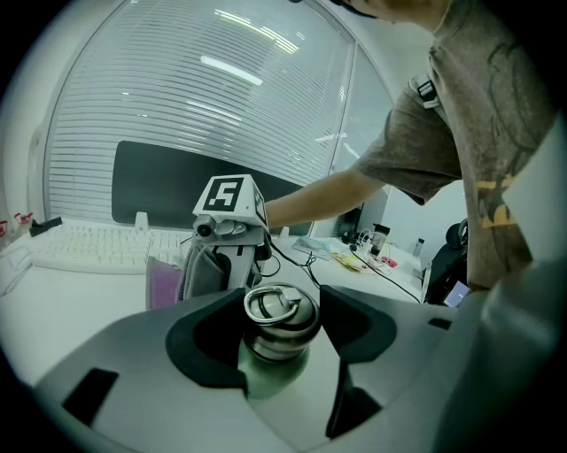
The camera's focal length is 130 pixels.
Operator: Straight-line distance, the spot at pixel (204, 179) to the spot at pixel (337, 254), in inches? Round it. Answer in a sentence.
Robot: The real-world distance between the spot at pixel (204, 179) and the spot at pixel (337, 254) is approximately 24 in.
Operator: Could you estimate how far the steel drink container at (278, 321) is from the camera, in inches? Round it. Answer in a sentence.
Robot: Along the camera's viewing axis, the steel drink container at (278, 321) is 3 in out.
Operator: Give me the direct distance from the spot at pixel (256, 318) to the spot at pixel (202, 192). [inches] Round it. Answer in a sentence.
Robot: Measured point to point, the spot at pixel (256, 318) and the spot at pixel (202, 192) are 16 in apart.
